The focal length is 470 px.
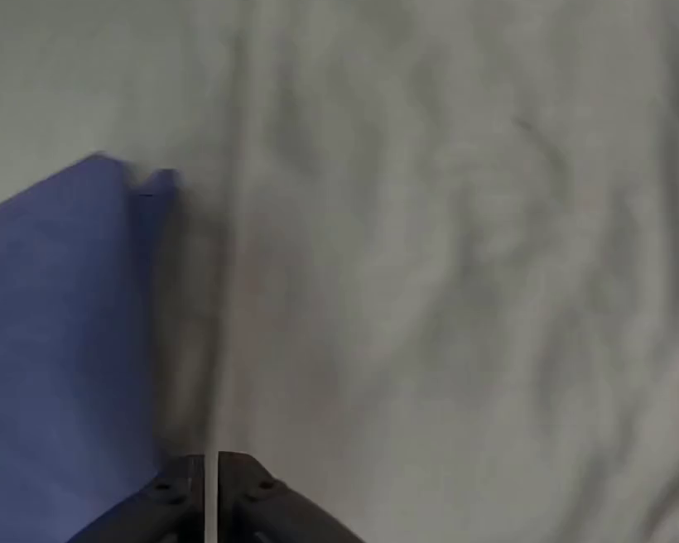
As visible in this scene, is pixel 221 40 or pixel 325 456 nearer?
pixel 325 456

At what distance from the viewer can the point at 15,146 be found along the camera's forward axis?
265 mm

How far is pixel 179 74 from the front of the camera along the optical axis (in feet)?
0.830

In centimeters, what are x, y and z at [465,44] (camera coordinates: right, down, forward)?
(7.1, -11.4, 22.5)

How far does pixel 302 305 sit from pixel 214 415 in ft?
0.189

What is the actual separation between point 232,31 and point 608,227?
229 millimetres

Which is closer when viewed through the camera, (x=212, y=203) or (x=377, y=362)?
(x=377, y=362)

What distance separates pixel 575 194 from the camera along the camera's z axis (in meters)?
0.189

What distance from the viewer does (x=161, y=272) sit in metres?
0.207

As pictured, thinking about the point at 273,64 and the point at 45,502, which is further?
the point at 273,64

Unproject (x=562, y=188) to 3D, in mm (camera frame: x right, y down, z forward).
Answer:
(98, -34, 191)

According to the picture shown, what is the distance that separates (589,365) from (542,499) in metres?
0.051

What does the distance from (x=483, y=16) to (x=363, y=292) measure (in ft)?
0.547

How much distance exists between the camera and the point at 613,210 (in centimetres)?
18.4

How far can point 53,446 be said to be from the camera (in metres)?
0.142

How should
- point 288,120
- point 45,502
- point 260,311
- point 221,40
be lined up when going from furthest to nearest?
point 221,40
point 288,120
point 260,311
point 45,502

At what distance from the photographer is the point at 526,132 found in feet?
0.663

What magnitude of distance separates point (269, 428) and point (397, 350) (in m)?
0.057

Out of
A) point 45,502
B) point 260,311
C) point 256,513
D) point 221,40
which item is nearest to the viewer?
point 256,513

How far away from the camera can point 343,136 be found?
0.710 feet

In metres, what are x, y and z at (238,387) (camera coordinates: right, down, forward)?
(-0.039, 0.047, 0.183)

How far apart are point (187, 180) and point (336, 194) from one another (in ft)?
0.252

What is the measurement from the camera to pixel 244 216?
8.28 inches
